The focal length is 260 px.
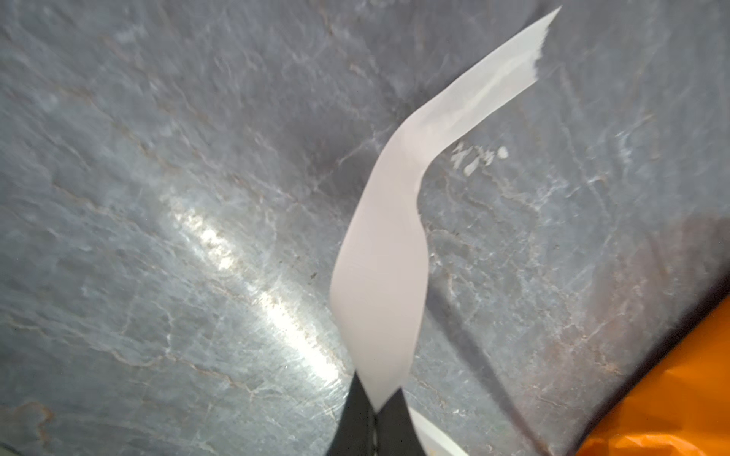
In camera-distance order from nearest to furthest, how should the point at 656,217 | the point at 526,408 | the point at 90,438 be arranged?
the point at 90,438 → the point at 656,217 → the point at 526,408

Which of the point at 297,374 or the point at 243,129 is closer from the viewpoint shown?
the point at 243,129

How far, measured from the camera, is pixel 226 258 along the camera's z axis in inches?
5.06

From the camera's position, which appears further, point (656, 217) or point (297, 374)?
point (656, 217)

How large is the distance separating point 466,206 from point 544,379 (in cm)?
18.6

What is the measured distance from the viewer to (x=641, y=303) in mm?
236

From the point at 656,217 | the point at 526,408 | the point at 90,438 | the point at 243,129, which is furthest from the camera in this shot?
the point at 526,408

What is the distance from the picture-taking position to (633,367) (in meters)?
0.265

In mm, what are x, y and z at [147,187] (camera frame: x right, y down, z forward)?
(-96, -15, 111)

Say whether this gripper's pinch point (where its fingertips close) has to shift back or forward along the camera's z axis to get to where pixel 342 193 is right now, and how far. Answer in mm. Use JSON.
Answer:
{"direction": "forward", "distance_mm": 40}

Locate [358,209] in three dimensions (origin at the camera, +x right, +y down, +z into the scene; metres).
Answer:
(-0.006, -0.007, 0.139)

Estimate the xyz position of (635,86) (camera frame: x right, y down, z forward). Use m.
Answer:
(0.170, -0.082, 0.164)

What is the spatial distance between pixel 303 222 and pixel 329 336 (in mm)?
70

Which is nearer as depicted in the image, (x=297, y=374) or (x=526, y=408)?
(x=297, y=374)

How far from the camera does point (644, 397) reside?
24.6cm

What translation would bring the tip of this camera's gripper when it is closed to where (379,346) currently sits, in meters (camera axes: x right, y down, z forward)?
(0.008, 0.023, 0.072)

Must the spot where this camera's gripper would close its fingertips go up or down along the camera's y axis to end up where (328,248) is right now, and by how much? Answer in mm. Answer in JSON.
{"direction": "up", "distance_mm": 39}

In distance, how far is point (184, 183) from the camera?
11.5 cm

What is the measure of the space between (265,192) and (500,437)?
286mm

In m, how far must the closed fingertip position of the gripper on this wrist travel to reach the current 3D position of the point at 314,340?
0.071

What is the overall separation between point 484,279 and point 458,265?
0.026 metres

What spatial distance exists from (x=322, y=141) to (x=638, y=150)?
220 millimetres

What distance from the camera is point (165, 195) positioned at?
11.4 centimetres

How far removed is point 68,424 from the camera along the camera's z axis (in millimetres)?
131

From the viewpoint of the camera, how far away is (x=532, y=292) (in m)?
0.193

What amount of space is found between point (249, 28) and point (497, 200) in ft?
0.503

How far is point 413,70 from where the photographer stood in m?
0.126
